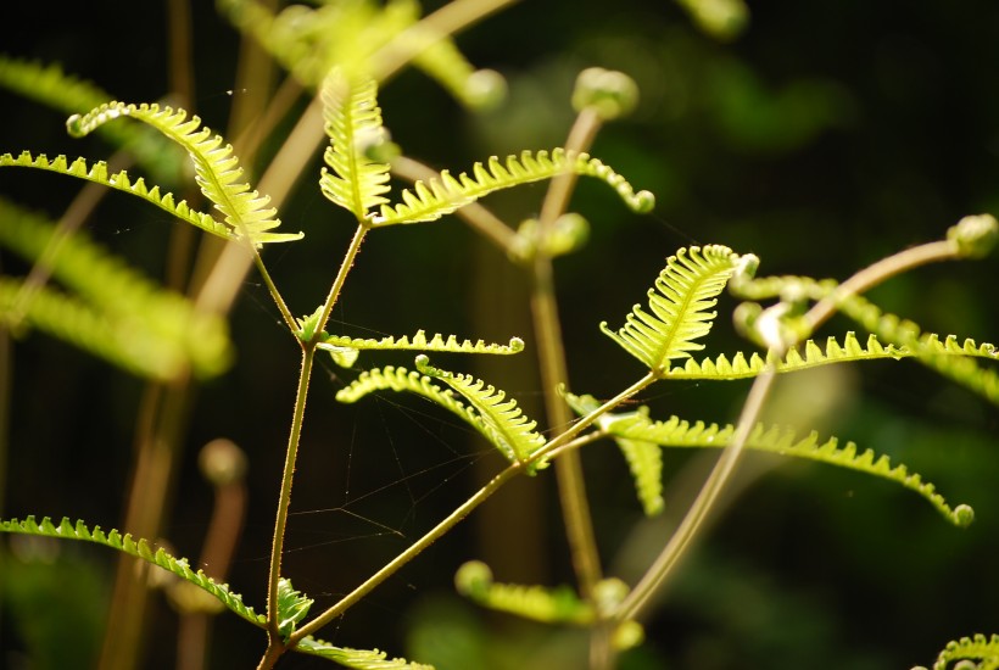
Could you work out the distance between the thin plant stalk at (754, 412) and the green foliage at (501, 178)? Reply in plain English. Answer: Straight line: 4.3 inches.
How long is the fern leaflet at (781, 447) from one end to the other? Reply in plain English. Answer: It's 4.2 inches long.
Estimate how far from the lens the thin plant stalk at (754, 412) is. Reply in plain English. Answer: The camera is 16.2 inches from the thin plant stalk at (754, 412).
